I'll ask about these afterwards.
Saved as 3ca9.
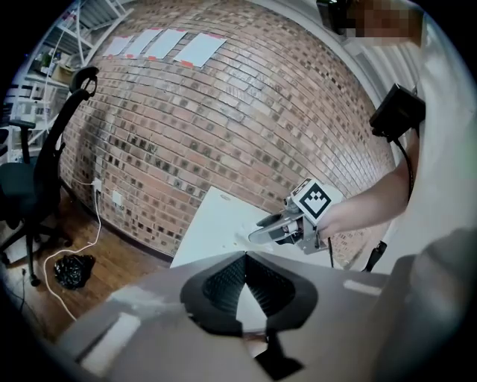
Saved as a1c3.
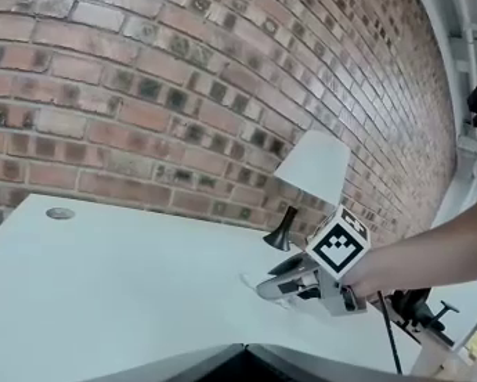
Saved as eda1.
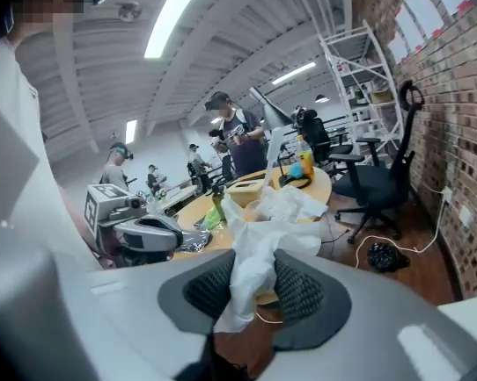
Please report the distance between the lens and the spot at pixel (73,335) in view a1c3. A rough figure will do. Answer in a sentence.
The distance from the camera to the spot at pixel (73,335) in view a1c3 comes out to 142 millimeters.
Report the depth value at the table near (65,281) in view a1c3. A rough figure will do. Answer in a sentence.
The camera depth at the table near (65,281) in view a1c3 is 202 millimeters.
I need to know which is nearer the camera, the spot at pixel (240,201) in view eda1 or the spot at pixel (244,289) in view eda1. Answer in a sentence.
Measured from the camera, the closer of the spot at pixel (240,201) in view eda1 and the spot at pixel (244,289) in view eda1 is the spot at pixel (244,289) in view eda1.
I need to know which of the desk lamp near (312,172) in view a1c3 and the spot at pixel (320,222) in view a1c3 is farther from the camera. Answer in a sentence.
Of the desk lamp near (312,172) in view a1c3 and the spot at pixel (320,222) in view a1c3, the one sitting further away is the spot at pixel (320,222) in view a1c3.
